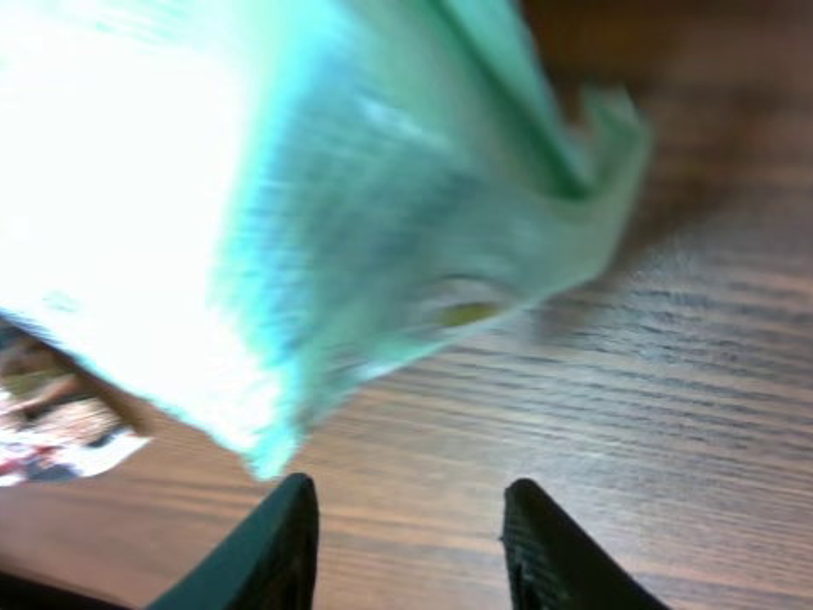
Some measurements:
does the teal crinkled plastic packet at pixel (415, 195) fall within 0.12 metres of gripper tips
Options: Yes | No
Yes
